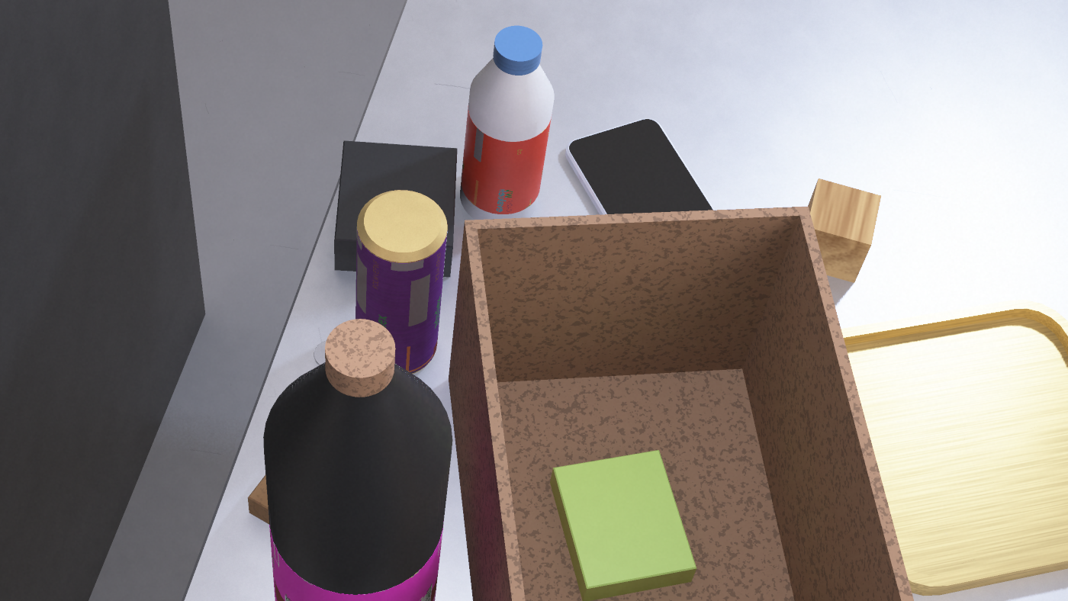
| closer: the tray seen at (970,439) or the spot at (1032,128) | tray seen at (970,439) |
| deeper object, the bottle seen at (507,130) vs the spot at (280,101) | spot at (280,101) |
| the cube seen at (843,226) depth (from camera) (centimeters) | 112.0 |
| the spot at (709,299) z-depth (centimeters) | 102.2 |
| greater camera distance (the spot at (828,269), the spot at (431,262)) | spot at (828,269) |
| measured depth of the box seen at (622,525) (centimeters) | 100.1 |
